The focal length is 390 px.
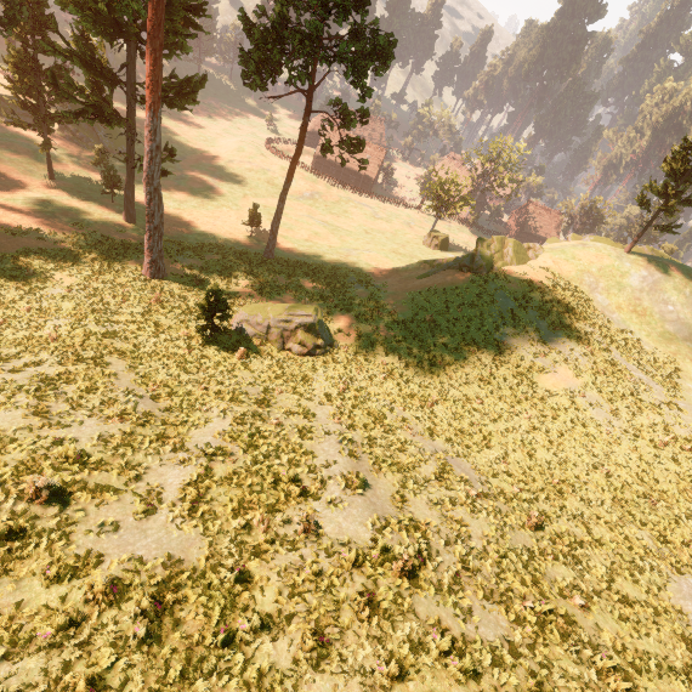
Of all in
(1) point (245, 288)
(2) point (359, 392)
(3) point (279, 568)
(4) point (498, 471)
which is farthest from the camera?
(1) point (245, 288)

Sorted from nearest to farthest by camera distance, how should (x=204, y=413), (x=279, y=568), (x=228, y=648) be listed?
(x=228, y=648) < (x=279, y=568) < (x=204, y=413)

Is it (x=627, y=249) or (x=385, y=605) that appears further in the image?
(x=627, y=249)

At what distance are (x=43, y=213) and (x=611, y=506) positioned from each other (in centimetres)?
4273

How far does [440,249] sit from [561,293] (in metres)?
25.1

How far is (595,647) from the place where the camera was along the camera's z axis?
10.1 meters

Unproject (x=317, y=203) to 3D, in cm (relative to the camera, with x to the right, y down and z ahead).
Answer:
(-428, -2177, 5941)

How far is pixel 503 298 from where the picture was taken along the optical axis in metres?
29.9

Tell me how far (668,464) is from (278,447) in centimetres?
1960

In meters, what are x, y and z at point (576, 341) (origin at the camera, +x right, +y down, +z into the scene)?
(16.42, -0.31, 27.35)

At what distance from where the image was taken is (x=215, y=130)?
230 feet

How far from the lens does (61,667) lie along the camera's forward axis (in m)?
6.81

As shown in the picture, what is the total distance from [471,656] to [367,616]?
7.76 ft

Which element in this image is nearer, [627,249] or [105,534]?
[105,534]

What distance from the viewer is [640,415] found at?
72.8 ft

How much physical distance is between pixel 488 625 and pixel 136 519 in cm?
934

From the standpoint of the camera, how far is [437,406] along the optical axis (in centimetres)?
2203

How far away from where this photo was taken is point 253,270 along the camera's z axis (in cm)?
3368

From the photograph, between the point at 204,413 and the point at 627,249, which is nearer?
the point at 204,413

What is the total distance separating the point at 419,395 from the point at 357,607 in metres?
14.5

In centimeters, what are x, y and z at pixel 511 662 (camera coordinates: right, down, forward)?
(373, 710, 863)

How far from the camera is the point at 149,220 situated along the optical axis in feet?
84.4

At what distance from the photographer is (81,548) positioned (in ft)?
29.7
